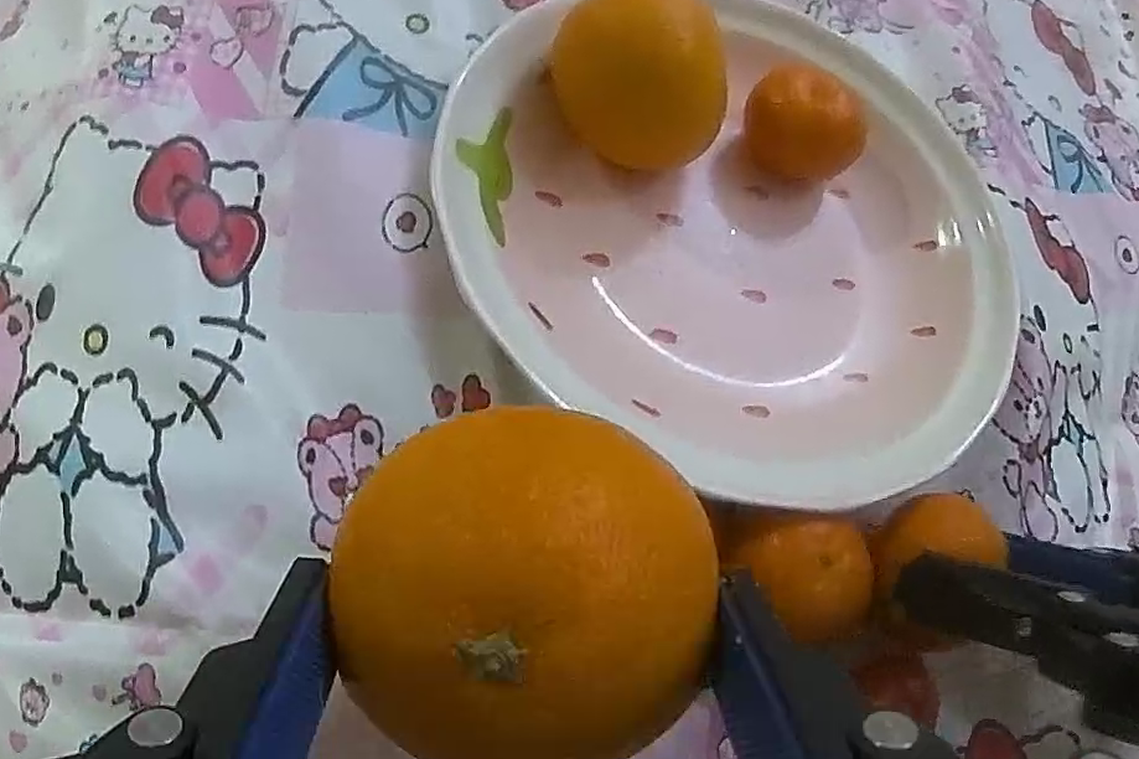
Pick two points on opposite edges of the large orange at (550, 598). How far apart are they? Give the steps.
True size ~ 5.5 cm
Endpoints: (328, 587), (714, 607)
Apparent size = sqrt((714 - 328)**2 + (607 - 587)**2) = 387 px
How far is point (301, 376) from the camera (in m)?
0.193
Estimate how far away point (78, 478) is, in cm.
16.2
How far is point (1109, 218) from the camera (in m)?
0.273
